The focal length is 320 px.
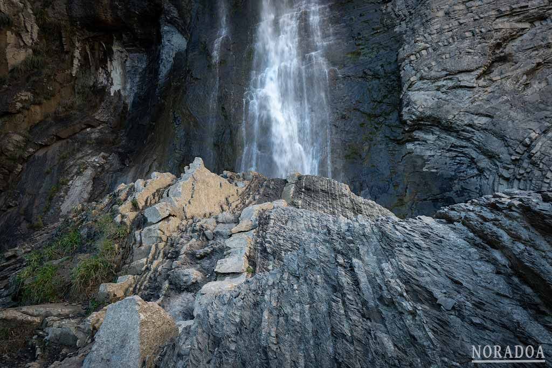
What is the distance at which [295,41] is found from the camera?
46.8 feet

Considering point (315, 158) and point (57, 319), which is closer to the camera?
point (57, 319)

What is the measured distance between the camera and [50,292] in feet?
17.4

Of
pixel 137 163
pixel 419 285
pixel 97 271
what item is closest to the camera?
pixel 419 285

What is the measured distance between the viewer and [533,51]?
9.30 meters

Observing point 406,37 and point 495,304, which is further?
point 406,37

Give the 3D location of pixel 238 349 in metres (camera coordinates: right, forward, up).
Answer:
(-0.35, 3.01, -1.55)

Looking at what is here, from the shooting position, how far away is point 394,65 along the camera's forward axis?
41.1 feet

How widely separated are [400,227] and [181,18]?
16.8 meters

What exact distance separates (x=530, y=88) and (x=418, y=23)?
14.9 ft

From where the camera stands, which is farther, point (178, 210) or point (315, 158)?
point (315, 158)

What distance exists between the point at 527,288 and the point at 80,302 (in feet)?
18.8

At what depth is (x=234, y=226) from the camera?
19.2ft

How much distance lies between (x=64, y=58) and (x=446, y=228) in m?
17.5

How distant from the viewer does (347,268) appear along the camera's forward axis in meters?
3.45

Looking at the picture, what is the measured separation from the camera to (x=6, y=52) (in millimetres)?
13430

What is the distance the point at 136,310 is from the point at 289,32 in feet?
45.9

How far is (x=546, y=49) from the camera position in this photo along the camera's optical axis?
30.0 ft

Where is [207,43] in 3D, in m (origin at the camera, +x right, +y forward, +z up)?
(-3.34, 15.62, 6.84)

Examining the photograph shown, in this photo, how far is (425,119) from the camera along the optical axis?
11.0 metres

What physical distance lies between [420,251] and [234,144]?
10.9 metres

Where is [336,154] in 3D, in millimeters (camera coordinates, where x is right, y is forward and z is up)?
(2373, 12578, 1160)

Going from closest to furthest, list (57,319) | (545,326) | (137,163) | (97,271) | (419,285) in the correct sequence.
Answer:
(545,326)
(419,285)
(57,319)
(97,271)
(137,163)
